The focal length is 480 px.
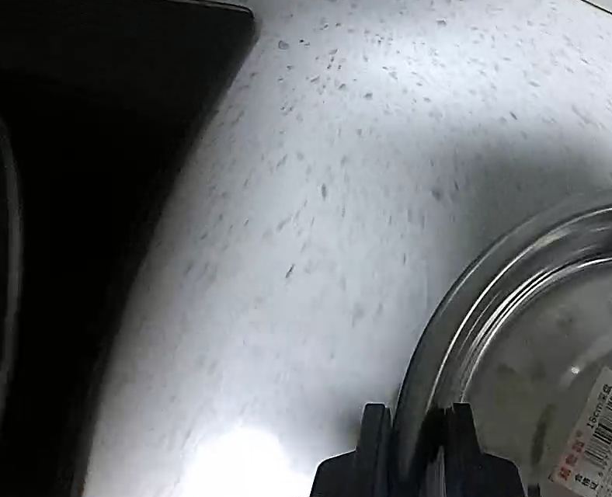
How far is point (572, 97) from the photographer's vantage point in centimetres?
18.8

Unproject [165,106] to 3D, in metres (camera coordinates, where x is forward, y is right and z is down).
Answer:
(0.204, -0.065, -0.064)

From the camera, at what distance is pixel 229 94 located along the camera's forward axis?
0.685 ft

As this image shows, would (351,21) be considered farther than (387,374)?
Yes

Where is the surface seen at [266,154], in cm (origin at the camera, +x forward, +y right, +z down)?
(20.0, -1.8, -4.0)

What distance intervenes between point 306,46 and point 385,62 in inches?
1.49

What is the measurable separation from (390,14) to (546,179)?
10.8 centimetres

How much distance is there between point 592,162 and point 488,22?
0.085 meters

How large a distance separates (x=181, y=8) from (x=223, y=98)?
6.4cm

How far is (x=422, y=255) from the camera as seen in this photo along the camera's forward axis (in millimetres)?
183

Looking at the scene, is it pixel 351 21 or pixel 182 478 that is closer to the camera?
pixel 182 478

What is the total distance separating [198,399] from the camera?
182 mm

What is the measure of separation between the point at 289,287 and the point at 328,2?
0.140 m

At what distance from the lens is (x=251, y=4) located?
0.220m

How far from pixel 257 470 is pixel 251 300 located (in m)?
0.067

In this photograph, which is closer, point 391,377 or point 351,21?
point 391,377

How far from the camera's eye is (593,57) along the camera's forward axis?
0.191 meters

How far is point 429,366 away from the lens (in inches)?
4.77

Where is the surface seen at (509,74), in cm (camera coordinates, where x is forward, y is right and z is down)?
(19.5, 8.8, -8.2)

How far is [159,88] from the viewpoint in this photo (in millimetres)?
207

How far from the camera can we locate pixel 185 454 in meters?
0.178
